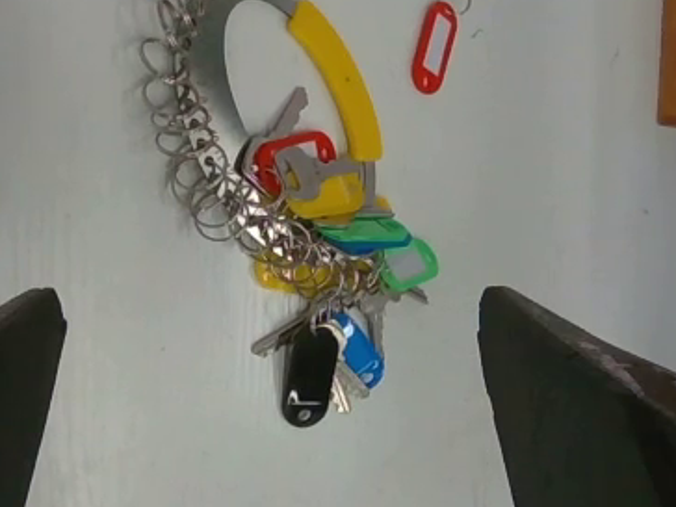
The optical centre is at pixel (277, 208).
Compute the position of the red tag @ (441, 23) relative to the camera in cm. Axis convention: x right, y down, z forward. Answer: (8.3, -9.4, 36.9)
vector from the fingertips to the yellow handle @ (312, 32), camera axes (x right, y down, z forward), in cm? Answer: (1.8, -9.7, 17.1)
